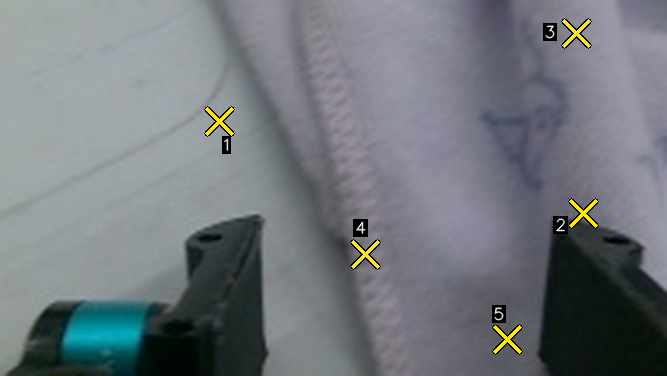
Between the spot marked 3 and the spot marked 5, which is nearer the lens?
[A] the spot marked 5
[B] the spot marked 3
[A]
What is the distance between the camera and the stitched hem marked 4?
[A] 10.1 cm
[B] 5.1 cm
[A]
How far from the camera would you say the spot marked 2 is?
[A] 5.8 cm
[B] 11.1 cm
[B]
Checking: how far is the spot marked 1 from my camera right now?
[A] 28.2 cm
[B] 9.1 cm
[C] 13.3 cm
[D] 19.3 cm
[C]
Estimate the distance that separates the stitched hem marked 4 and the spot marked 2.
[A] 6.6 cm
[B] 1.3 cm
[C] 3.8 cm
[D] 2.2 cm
[C]
